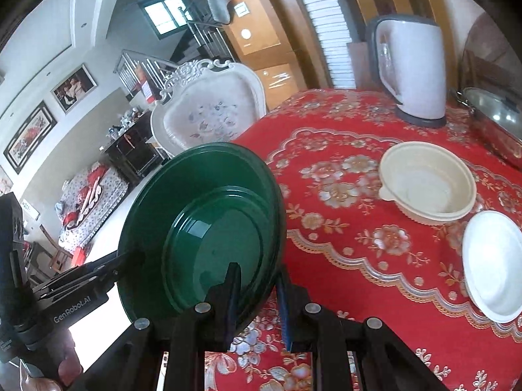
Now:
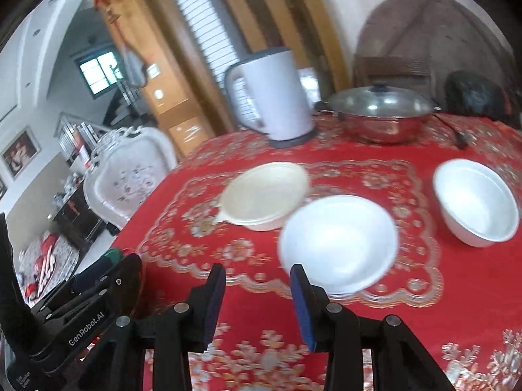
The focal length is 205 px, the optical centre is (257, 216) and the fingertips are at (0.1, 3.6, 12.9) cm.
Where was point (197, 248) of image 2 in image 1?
[331, 222]
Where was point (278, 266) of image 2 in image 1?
[438, 274]
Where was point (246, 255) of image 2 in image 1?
[402, 249]
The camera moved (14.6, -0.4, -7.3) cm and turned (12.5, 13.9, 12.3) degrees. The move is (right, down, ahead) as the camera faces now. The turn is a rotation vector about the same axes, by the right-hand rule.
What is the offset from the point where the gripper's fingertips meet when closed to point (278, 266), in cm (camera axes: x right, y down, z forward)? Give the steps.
In image 1: (438, 274)
Lens distortion: too large to triangulate
Estimated depth ≈ 26.3 cm
Right of the camera ≈ 2.7 cm
Down from the camera ≈ 6.6 cm
Offset = (right, down, depth) − fingertips = (2.7, 6.6, 26.3) − (0.1, 3.6, 12.9) = (2.6, 3.0, 13.4) cm
Is that point where the fingertips would close? no
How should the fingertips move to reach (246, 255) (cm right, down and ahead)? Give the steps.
In image 1: (402, 249)
Lens distortion: too large to triangulate
Estimated depth ≈ 29.7 cm
Right of the camera = (x − centre x) × depth ÷ focal length = (246 − 257) × 29.7 ÷ 205 = -1.6 cm
Down from the camera = (y − centre y) × depth ÷ focal length = (255 − 216) × 29.7 ÷ 205 = 5.7 cm
Offset = (right, down, depth) − fingertips = (-1.6, 5.7, 29.7) − (0.1, 3.6, 12.9) = (-1.7, 2.1, 16.8) cm
Is that point where the fingertips would close? no
